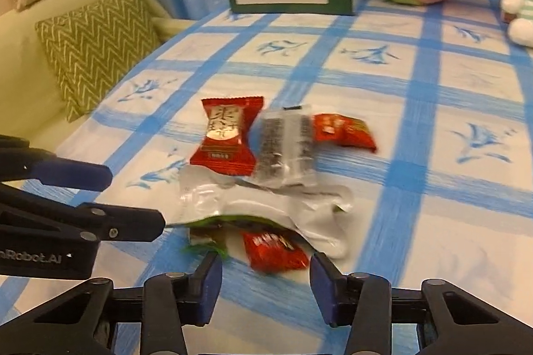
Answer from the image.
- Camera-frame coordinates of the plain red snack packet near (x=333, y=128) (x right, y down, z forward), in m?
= 0.052, -0.037, 0.251
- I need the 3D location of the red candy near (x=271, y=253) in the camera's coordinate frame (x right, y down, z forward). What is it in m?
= 0.005, 0.041, 0.189
